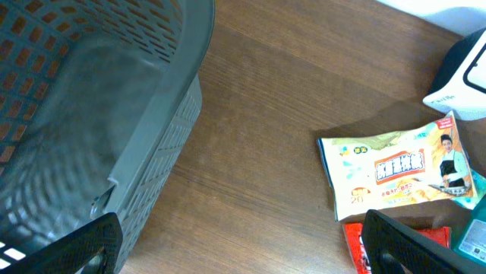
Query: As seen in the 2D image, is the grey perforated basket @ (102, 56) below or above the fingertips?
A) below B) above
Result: B
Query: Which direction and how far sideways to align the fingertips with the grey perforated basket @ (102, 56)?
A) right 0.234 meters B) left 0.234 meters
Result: B
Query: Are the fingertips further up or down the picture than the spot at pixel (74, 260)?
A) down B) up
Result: B
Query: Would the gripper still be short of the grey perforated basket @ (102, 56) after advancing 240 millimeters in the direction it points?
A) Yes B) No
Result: A
